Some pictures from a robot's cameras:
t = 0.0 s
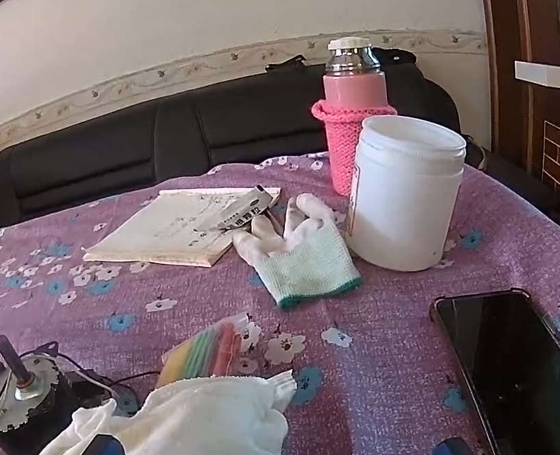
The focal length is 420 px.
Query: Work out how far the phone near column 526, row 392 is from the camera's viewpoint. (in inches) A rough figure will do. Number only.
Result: 8
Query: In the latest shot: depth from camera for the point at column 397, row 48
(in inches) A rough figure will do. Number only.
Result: 62
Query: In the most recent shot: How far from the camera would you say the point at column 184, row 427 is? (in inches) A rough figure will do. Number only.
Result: 5
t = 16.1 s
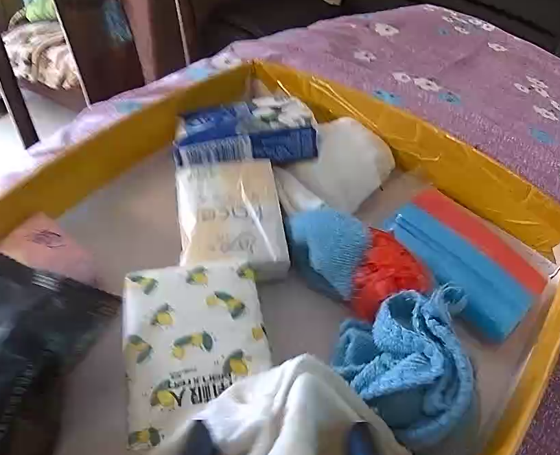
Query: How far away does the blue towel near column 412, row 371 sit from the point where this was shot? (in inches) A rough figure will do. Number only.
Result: 5
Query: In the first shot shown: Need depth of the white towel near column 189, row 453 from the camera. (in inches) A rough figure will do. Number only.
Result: 5
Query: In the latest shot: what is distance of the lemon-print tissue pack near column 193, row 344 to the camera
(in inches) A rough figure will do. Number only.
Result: 5
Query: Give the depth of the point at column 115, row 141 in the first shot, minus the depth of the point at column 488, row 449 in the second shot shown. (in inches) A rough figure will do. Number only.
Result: 54
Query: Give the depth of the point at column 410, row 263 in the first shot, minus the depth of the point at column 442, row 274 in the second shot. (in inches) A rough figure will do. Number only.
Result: 6
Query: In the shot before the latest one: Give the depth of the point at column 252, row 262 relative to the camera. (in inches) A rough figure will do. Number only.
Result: 14
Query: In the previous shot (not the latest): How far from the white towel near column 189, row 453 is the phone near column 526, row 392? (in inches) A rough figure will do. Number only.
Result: 7
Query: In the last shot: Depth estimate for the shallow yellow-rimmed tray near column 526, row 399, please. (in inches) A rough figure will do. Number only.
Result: 5
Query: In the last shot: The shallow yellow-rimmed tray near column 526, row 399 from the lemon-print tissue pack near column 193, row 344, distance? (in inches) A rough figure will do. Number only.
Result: 5
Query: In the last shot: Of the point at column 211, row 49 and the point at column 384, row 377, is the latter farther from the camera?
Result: Nope.
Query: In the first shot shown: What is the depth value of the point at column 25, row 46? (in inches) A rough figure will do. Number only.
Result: 59
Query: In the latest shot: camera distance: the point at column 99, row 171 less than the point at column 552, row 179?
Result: Yep.
